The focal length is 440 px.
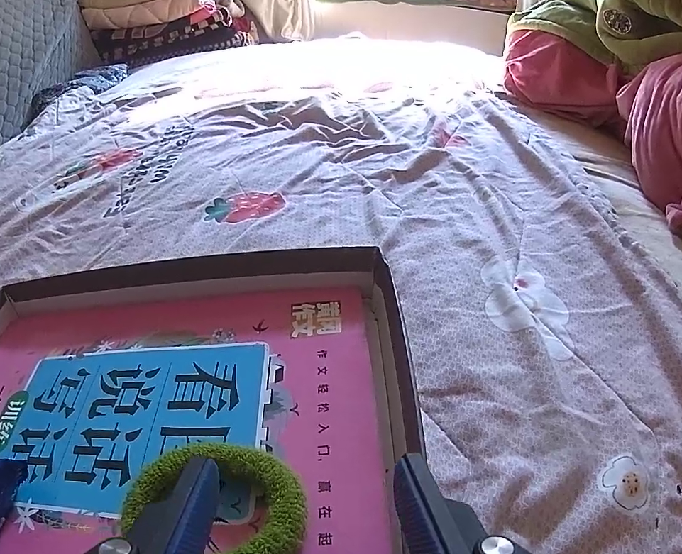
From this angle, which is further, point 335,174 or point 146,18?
point 146,18

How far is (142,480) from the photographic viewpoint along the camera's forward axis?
0.505ft

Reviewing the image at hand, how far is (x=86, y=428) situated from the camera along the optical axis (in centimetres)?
19.8

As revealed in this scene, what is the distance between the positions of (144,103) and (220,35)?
42.49 inches

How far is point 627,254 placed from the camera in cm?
30.6

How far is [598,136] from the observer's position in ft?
2.110

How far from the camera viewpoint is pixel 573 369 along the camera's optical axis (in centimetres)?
23.2

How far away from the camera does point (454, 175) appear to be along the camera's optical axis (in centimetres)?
44.1

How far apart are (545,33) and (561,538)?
88.6 cm

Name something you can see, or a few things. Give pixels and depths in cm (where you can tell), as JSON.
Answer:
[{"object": "green fuzzy ring", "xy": [261, 523]}, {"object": "pink book", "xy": [336, 424], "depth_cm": 20.1}, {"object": "shallow dark box", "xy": [396, 339], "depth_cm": 21.9}]

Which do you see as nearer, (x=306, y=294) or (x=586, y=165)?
(x=306, y=294)

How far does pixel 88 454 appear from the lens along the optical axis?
0.605 feet

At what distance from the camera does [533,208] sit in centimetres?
39.5

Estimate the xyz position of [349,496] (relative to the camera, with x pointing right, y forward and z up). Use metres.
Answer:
(0.005, 0.168, -0.092)

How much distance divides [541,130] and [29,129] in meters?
0.942

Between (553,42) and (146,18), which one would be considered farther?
(146,18)

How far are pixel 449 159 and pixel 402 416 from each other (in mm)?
352

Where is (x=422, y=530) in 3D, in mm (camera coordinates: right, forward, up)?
(19, 82, -54)
